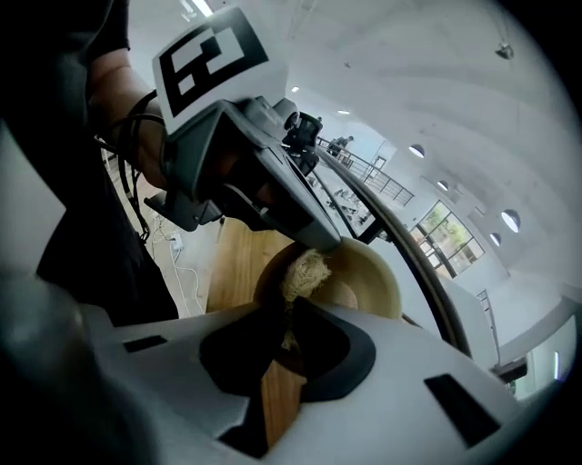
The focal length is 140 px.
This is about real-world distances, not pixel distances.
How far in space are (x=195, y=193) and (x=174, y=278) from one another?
1.332 meters

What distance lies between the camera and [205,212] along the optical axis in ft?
0.337

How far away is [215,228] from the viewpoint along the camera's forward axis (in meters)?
1.432

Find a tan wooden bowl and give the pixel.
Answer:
(368, 272)

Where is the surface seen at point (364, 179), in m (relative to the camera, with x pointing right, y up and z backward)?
(3.204, 2.231, -5.237)

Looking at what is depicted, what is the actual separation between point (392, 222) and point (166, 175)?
28.25 inches

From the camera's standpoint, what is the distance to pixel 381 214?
1.925 ft

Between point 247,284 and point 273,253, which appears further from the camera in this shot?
point 273,253

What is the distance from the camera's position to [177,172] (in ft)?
0.201

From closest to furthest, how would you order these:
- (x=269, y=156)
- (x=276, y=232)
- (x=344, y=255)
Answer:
(x=269, y=156)
(x=344, y=255)
(x=276, y=232)

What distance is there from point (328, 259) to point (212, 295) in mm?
384

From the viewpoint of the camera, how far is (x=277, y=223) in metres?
0.100

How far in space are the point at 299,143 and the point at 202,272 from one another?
4.118 ft

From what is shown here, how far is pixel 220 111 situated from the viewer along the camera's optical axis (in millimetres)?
47

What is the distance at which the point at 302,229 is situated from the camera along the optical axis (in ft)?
0.331

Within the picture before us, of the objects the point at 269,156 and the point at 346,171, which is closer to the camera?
the point at 269,156

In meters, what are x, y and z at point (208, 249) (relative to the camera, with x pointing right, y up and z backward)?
(-0.803, -0.180, -1.241)

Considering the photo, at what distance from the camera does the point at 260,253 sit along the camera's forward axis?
52.1cm
